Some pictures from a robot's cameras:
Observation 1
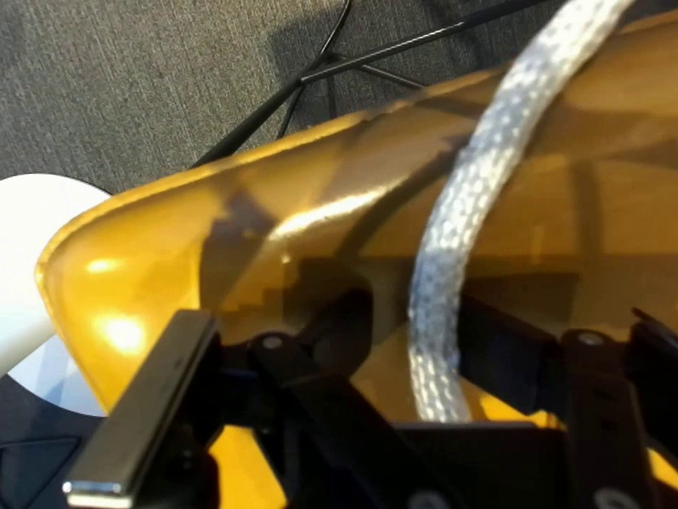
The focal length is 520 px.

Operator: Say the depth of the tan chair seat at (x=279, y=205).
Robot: 15.7 cm.
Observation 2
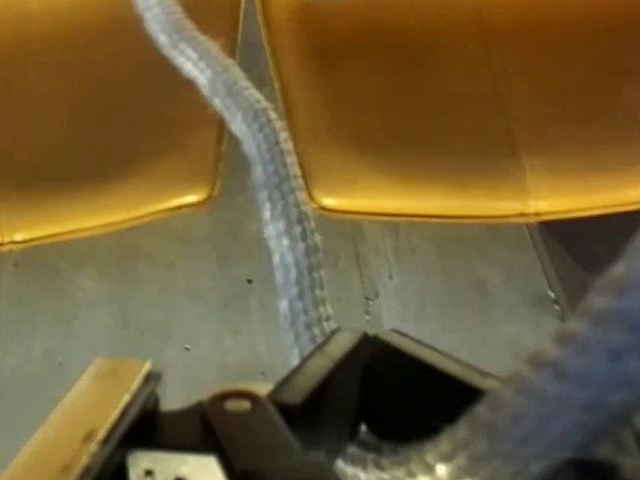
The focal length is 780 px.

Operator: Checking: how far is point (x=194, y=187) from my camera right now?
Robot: 56.9 cm.
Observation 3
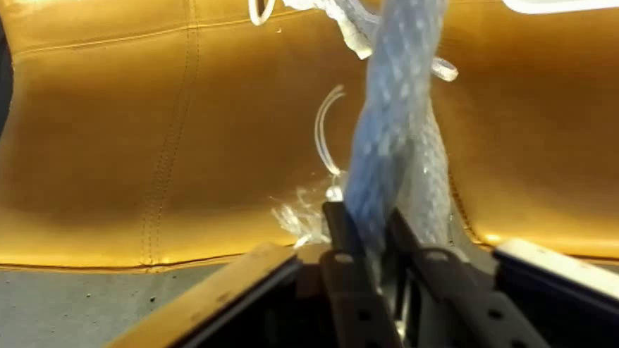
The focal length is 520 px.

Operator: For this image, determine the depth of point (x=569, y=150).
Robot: 40.1 cm.
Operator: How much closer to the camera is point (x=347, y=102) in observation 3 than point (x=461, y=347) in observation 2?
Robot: 21.3 cm.
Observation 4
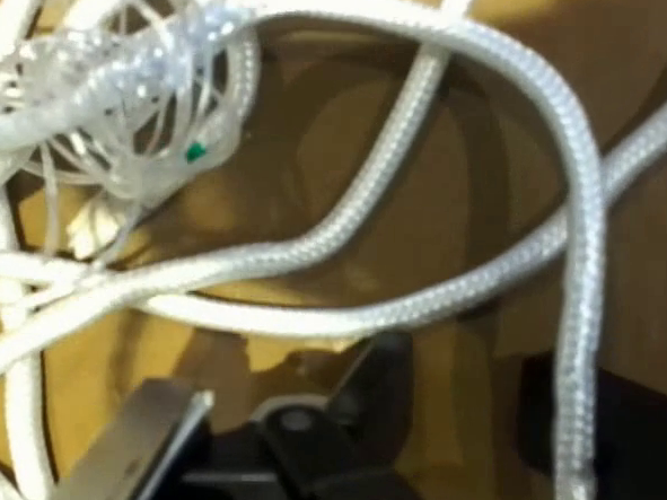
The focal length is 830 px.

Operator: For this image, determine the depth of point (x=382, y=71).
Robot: 15.9 cm.
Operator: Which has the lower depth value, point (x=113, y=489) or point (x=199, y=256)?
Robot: Point (x=113, y=489).
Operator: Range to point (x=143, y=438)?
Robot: 11.3 cm.
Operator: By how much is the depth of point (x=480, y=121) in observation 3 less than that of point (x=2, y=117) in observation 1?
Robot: 54.6 cm.
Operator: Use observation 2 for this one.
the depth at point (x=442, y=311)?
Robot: 66.6 cm.
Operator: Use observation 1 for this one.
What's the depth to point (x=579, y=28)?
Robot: 13.1 cm.
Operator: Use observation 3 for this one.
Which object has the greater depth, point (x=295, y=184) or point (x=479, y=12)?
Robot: Point (x=479, y=12).
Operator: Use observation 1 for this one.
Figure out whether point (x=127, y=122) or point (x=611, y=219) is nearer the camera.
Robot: Point (x=611, y=219).
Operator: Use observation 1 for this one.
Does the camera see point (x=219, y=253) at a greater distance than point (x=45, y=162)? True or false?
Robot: False.
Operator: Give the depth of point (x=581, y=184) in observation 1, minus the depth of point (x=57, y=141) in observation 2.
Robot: -47.3 cm.
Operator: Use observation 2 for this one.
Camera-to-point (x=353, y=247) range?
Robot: 71.6 cm.
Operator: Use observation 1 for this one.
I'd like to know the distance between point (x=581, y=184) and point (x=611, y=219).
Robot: 1.2 cm.
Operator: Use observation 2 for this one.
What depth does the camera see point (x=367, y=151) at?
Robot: 61.7 cm.
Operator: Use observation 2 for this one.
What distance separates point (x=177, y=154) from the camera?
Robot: 58.7 cm.
